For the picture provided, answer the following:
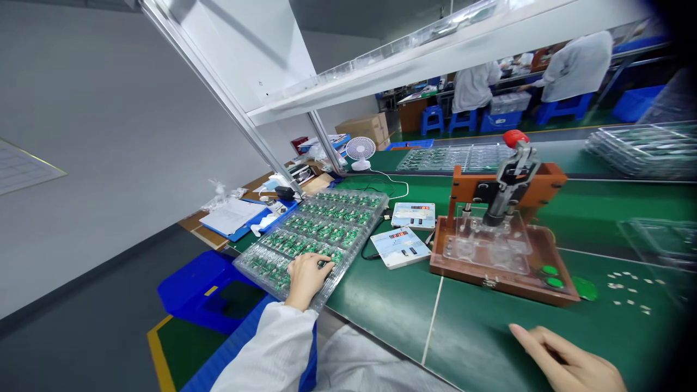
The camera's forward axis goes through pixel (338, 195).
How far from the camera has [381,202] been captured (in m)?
0.606

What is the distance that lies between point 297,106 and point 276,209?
0.480 m

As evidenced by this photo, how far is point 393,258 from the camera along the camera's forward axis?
420mm

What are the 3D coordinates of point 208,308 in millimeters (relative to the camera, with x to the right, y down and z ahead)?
(-692, 798, 906)

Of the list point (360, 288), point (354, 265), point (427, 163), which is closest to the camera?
point (360, 288)

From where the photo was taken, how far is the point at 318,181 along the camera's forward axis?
1.005 m

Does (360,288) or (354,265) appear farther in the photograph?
(354,265)

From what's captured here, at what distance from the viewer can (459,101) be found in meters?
2.612

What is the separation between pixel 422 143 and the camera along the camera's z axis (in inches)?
89.71

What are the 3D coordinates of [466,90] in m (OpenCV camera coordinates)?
(1.872, -2.054, 2.498)

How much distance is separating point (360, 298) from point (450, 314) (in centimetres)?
17.4

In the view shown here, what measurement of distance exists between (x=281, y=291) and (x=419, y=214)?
1.512 ft

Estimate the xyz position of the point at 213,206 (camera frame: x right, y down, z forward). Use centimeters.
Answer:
(-76.7, 8.4, 104.6)

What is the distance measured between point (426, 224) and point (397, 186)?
11.63 inches

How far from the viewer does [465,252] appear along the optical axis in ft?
1.131

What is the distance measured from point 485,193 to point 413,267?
0.280m

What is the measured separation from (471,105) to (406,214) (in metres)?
3.314

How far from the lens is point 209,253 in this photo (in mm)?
1062

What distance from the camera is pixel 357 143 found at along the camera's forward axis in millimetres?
885

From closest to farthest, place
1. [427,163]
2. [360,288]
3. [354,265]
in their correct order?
[360,288] → [354,265] → [427,163]

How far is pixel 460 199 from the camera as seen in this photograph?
309 millimetres

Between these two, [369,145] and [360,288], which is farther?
[369,145]
